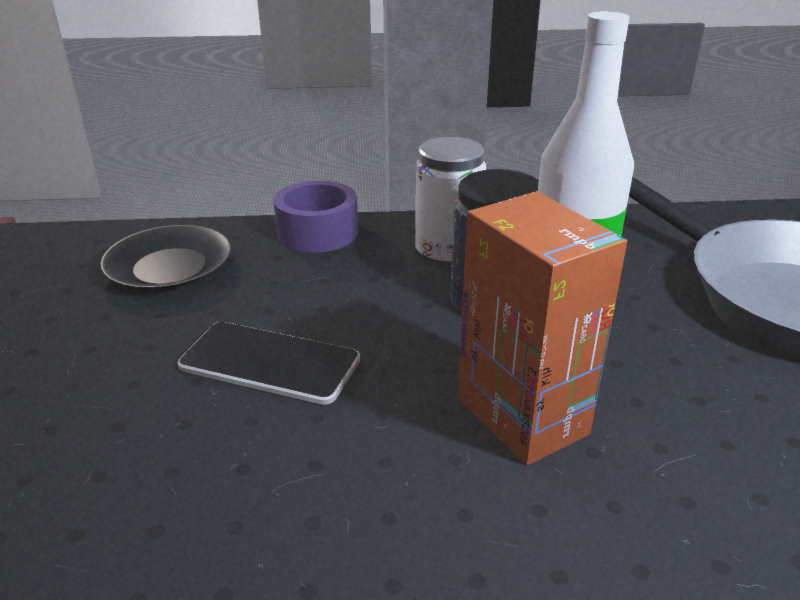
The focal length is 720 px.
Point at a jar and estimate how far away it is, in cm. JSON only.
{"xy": [441, 191], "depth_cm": 77.5}
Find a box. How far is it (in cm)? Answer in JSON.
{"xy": [536, 321], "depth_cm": 49.6}
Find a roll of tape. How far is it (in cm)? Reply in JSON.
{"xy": [316, 224], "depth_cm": 83.1}
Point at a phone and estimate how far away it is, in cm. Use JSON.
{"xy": [271, 362], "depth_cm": 66.1}
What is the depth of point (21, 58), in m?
2.442
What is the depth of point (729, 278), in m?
0.790
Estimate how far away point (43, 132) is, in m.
2.584
